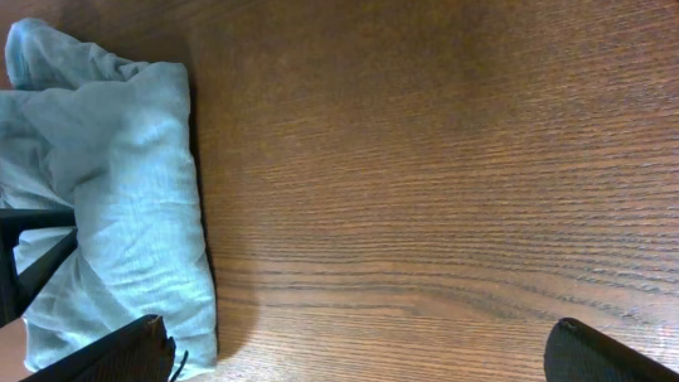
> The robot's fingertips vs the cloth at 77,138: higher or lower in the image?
lower
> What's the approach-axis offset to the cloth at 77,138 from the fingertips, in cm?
16.0
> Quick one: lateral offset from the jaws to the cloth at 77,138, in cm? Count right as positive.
-16.9
